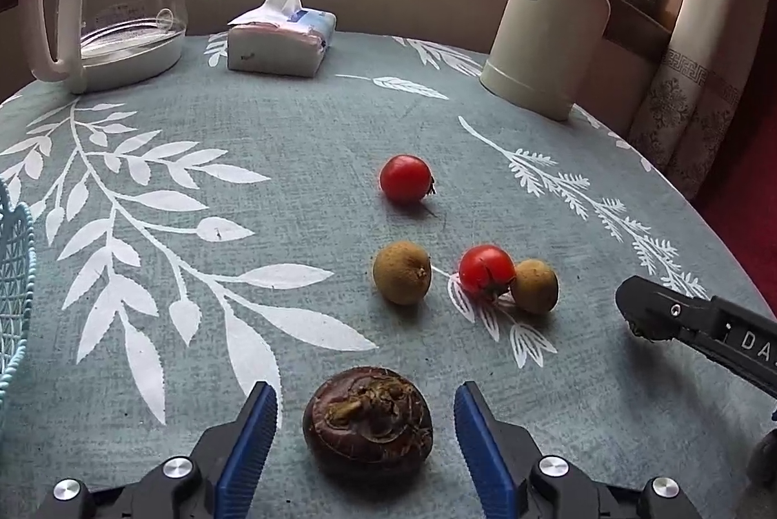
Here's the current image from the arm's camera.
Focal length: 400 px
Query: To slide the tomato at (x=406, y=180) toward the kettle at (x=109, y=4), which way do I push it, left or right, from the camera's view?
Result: left
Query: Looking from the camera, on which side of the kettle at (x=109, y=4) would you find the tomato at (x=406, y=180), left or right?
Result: right
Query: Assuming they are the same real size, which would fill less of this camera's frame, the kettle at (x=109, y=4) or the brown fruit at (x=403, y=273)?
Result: the kettle
